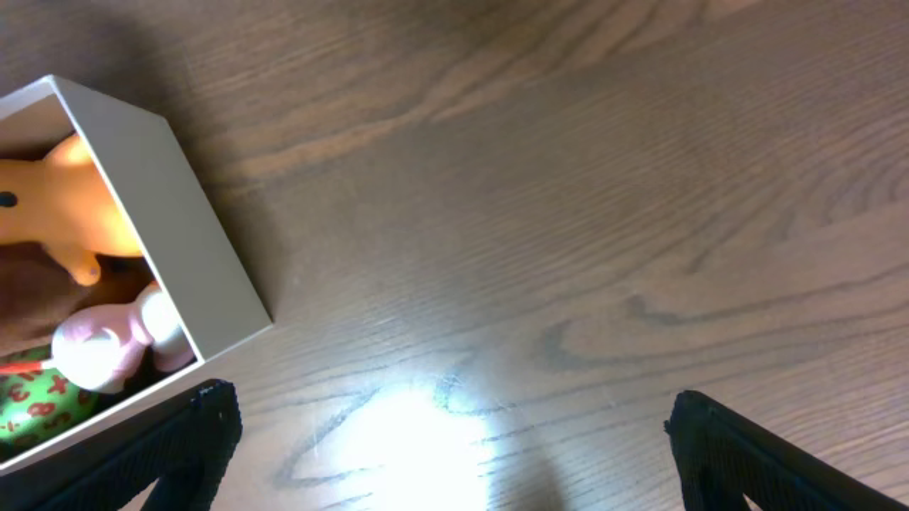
right shift needed to reach the orange toy? True or false?
false

depth of the orange toy
29.3 cm

